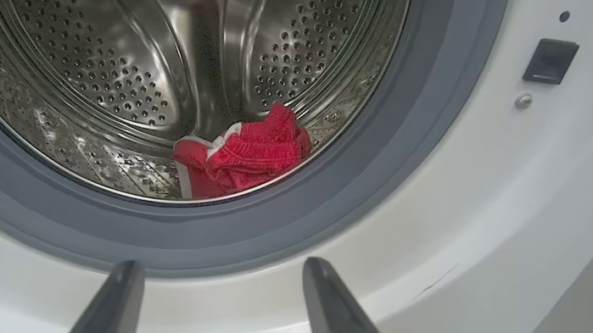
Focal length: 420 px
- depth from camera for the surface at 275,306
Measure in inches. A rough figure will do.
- approx. 12 in
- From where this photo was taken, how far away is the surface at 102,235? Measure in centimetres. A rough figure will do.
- approx. 26 cm
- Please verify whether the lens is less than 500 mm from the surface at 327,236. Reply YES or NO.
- YES
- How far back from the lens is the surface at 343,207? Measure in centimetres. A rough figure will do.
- approx. 27 cm
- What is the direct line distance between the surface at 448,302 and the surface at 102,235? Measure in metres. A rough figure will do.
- approx. 0.25 m
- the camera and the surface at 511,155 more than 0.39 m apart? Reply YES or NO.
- NO
